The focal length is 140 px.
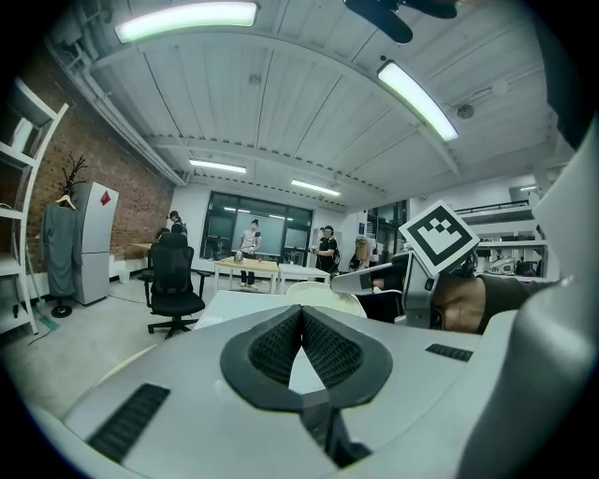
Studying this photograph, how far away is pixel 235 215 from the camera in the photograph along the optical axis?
4181 mm

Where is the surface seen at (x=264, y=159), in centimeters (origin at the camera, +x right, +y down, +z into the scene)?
(-66.7, -147.8, 242.1)

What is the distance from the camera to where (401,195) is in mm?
3107

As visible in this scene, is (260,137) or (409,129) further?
(260,137)

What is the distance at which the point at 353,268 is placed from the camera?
489.9 cm

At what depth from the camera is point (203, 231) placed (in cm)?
376.0

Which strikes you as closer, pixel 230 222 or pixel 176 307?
pixel 176 307

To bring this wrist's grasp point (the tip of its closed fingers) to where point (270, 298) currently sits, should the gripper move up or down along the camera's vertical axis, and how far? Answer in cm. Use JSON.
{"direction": "down", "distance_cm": 8.9}

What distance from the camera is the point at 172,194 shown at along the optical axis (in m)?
3.240

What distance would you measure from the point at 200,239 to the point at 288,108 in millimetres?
3920

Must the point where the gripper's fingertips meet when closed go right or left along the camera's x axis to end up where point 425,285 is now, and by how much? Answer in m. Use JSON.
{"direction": "right", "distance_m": 0.112}

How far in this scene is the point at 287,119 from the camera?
65.57 inches

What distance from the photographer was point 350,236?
510.0 centimetres

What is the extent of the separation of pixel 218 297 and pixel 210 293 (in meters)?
2.779

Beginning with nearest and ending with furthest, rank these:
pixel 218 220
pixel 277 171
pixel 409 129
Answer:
pixel 409 129 < pixel 277 171 < pixel 218 220

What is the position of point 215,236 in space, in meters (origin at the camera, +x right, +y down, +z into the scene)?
(-2.581, -0.048, 3.966)

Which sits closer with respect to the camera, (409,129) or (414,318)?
(414,318)

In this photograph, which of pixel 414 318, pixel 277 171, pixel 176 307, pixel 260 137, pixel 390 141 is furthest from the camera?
pixel 277 171

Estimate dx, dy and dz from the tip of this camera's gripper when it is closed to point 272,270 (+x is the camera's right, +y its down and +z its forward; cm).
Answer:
(-41.9, 45.0, 198.2)

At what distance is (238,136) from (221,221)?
8.931 feet

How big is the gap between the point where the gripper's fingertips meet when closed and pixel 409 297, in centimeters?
9.9

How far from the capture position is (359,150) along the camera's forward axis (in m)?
2.089

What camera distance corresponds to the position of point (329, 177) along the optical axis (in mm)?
2862

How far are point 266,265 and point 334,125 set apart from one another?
250.9cm

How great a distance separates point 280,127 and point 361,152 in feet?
4.659

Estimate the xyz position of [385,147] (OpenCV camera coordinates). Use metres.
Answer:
(1.389, -1.478, 1.866)

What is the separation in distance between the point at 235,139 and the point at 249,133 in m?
0.353
